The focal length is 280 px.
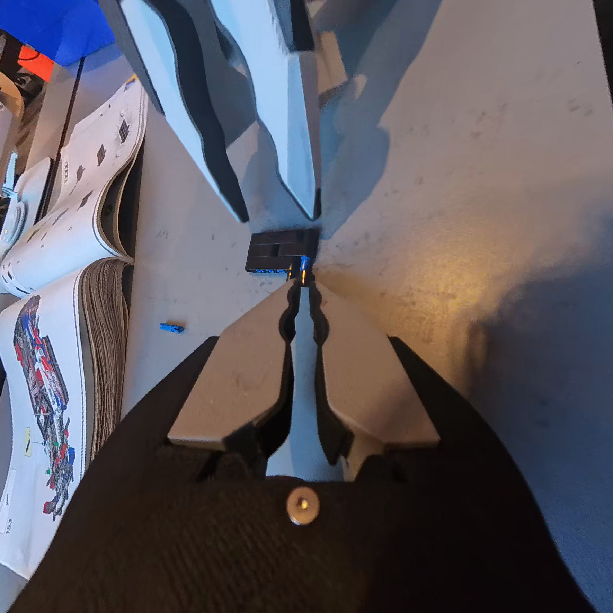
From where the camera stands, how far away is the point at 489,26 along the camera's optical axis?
0.444ft

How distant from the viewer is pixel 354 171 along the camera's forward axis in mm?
158

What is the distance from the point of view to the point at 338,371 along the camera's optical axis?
0.270 feet

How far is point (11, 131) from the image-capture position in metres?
0.381

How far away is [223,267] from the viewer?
0.196 metres

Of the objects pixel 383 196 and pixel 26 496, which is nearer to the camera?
pixel 383 196

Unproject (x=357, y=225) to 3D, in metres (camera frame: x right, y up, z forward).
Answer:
(0.027, 0.043, 0.150)

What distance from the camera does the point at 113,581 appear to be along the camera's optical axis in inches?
1.61

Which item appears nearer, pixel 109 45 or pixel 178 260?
pixel 178 260

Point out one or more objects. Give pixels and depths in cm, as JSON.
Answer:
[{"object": "small blue-and-black connector pin", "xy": [303, 269], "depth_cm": 15.4}, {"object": "black stacked lego beam assembly", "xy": [282, 251], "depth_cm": 16.2}, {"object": "grey scuffed desk", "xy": [441, 194], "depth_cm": 13.1}]

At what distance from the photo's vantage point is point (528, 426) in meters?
0.098

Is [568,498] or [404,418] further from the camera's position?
[568,498]

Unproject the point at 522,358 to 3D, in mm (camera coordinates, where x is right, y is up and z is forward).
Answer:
(80, -19, 103)

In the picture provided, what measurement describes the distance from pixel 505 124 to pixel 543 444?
0.426ft

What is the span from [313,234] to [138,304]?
0.577 feet

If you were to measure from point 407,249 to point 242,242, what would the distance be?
0.110 m

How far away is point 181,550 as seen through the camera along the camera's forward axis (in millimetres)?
44

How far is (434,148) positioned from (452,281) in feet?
0.224
